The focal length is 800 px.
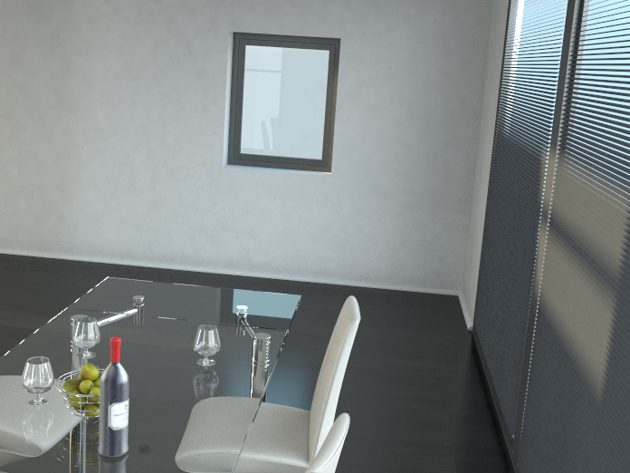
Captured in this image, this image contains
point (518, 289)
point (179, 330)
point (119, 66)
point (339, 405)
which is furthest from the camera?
point (119, 66)

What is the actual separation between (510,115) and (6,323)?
3.46 metres

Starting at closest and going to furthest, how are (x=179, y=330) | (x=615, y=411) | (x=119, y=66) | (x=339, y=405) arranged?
1. (x=615, y=411)
2. (x=179, y=330)
3. (x=339, y=405)
4. (x=119, y=66)

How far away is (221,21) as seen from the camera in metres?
6.36

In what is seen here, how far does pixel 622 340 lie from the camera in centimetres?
233

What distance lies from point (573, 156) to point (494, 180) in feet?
6.85

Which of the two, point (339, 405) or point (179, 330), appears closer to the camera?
point (179, 330)

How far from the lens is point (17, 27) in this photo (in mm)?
6526

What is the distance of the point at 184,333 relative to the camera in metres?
3.16

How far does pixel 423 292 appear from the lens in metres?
6.64

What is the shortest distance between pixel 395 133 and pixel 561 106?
3.05 m

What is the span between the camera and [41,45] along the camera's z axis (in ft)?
21.5

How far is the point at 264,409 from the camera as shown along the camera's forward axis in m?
3.13

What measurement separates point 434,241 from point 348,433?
2815 mm

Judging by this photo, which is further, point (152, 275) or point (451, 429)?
point (152, 275)

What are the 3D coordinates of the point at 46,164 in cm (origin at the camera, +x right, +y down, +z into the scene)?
(-228, -61, 675)

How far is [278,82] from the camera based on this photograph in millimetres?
6636

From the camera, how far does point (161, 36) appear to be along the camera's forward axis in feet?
21.1

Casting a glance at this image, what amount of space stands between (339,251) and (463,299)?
108 centimetres

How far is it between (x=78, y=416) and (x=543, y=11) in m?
3.05

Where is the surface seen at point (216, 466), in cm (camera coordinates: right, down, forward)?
(-26, 62, 216)

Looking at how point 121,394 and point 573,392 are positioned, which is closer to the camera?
point 121,394

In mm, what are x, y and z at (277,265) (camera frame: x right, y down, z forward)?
(-316, 238, 6742)
